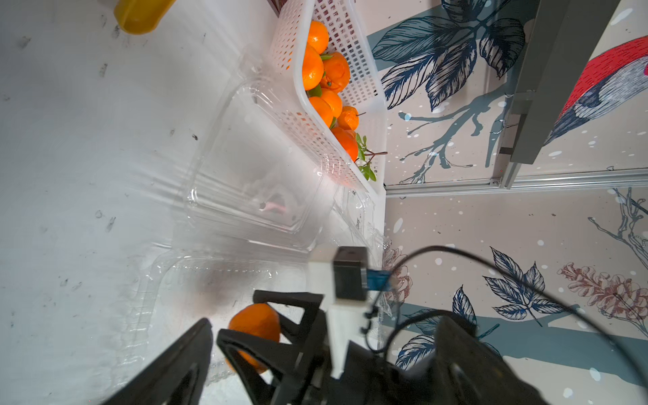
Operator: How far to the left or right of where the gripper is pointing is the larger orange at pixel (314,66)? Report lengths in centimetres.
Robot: 1.4 cm left.
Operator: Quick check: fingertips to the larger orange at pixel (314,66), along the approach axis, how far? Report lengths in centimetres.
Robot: 35.0 cm.
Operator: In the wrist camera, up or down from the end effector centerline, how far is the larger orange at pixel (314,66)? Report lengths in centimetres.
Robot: 9.9 cm up.
